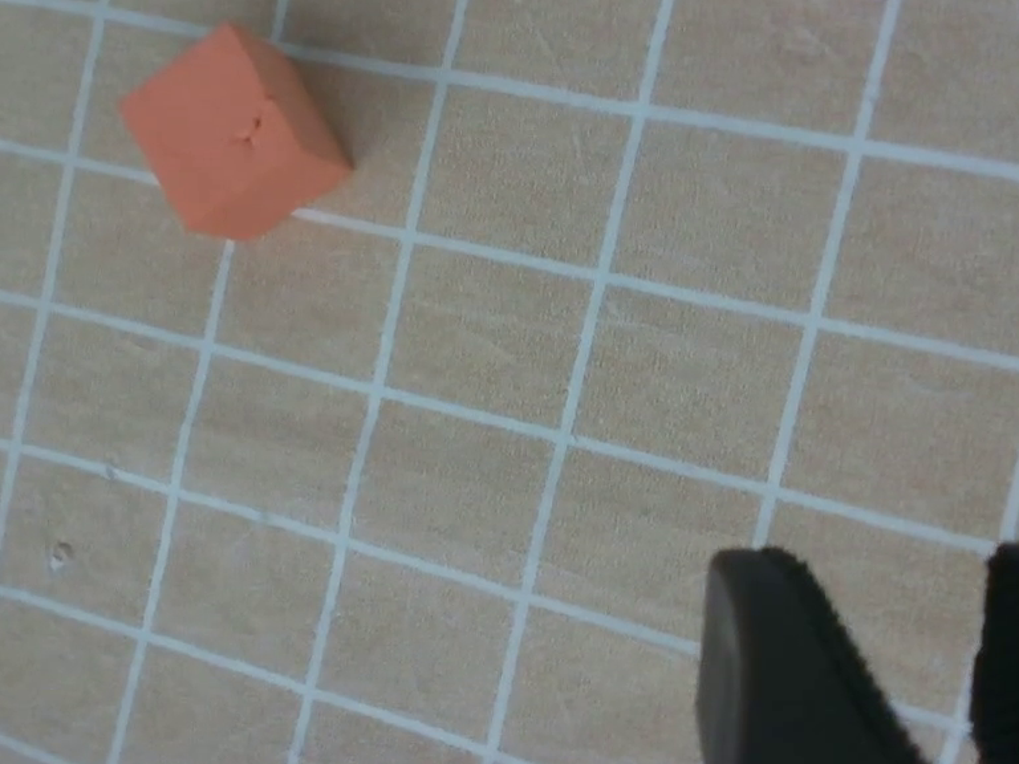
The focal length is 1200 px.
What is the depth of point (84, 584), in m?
0.33
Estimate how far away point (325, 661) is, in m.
0.31
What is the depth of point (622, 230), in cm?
28.4
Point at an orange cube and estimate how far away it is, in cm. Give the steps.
Pixel: (235, 138)
Edge pixels: (180, 56), (284, 217)
Size in pixels = sqrt((284 - 180)^2 + (217 - 56)^2) = 192 px
Real size: about 4.6 cm
Depth = focal length * real size / size in pixels = 1200 * 4.6 / 192 = 28.8 cm
